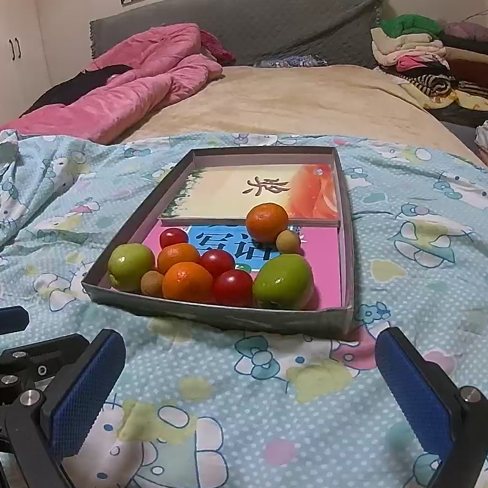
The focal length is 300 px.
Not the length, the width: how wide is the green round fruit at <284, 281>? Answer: Approx. 4.3 centimeters
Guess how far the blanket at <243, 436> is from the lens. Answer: Approx. 16.7 centimeters
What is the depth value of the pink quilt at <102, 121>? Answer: Approx. 61.8 centimeters
